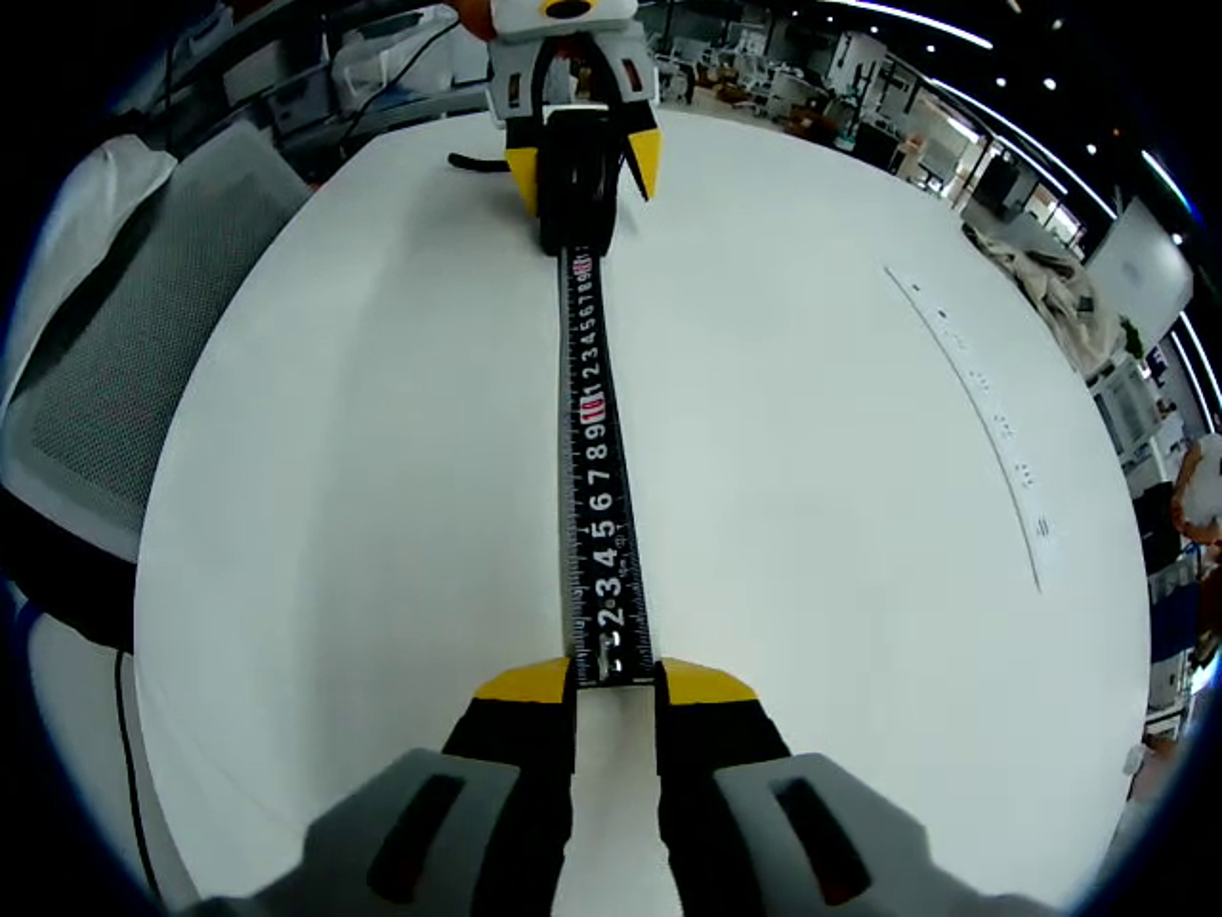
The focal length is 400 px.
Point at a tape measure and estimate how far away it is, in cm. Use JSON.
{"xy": [608, 621], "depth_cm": 12.2}
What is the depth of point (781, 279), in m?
0.23
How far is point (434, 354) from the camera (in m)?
0.18
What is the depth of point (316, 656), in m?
0.11
